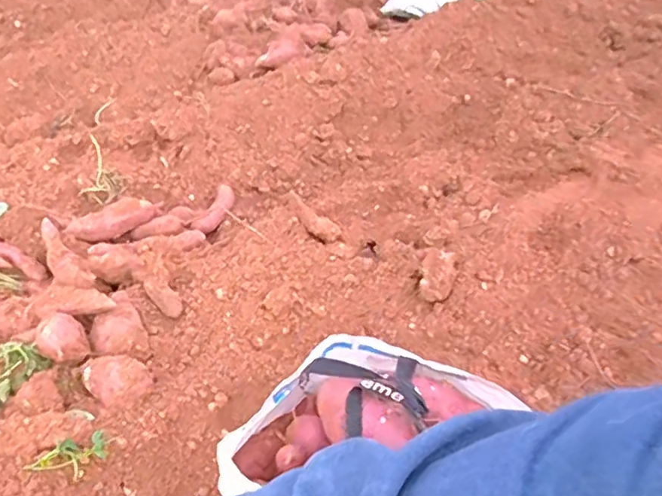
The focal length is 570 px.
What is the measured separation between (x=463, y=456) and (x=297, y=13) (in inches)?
82.43

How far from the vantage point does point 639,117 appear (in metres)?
1.68

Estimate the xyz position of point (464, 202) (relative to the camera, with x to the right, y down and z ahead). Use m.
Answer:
(0.306, -0.104, 1.371)

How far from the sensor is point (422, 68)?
1925 millimetres

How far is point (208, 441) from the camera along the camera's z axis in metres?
0.93

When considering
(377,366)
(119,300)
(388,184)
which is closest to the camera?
(377,366)

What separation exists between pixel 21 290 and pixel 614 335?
130.7cm

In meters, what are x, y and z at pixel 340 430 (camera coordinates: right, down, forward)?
(0.011, 0.240, 0.732)

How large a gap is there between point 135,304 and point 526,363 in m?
0.79

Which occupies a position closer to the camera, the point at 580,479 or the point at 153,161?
the point at 580,479

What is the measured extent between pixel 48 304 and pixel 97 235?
32.1 cm

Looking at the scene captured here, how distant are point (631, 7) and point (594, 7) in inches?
7.17

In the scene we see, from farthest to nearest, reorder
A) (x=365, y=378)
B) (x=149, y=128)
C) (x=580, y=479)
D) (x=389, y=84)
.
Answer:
(x=389, y=84) → (x=149, y=128) → (x=365, y=378) → (x=580, y=479)

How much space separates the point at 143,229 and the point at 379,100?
852mm

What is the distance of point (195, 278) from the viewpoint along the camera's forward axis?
1.16 metres

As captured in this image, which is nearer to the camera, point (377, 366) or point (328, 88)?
point (377, 366)

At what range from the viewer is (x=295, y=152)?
5.354 feet

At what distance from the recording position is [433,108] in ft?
5.97

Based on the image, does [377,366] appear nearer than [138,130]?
Yes

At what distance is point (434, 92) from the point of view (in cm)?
186.6

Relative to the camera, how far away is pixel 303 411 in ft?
2.73

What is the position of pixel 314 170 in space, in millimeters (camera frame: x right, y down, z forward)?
(-53, -220, 1653)

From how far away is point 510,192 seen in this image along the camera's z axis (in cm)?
142.0
